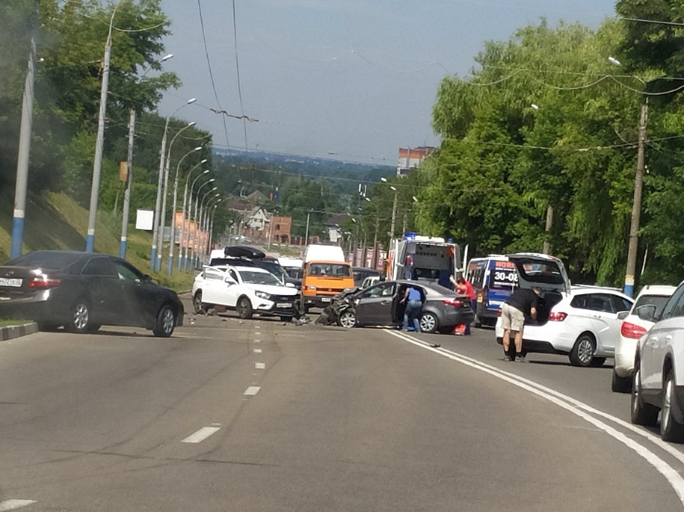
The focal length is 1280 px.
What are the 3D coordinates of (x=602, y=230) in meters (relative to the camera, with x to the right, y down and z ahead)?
(10.13, -0.98, 49.80)

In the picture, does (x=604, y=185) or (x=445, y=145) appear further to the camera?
(x=445, y=145)

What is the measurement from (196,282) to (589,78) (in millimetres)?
18583

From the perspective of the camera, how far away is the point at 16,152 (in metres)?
51.3

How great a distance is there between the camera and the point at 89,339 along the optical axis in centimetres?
2226

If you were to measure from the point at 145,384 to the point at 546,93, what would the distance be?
47.5 m

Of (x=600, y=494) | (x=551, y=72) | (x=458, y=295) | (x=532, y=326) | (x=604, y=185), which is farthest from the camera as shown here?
(x=551, y=72)

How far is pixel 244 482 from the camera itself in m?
8.61

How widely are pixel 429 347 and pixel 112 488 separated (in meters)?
19.6

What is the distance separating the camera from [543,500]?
8.64m

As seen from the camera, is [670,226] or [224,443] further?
[670,226]

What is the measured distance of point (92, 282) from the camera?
75.9ft

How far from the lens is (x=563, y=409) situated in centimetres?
1517

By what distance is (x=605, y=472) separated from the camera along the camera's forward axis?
33.1ft

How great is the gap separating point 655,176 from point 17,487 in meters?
38.7

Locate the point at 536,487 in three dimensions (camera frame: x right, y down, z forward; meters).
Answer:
(1.39, 1.65, 9.17)

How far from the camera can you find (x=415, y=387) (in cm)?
1691

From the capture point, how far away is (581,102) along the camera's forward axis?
5232cm

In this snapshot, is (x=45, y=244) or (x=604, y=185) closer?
(x=604, y=185)

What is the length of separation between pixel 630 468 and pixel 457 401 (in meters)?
5.08

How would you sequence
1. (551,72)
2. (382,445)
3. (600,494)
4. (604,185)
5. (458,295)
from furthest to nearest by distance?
(551,72) → (604,185) → (458,295) → (382,445) → (600,494)

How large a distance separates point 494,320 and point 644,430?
3135cm

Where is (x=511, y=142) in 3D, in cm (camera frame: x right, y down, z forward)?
(874, -586, 6593)
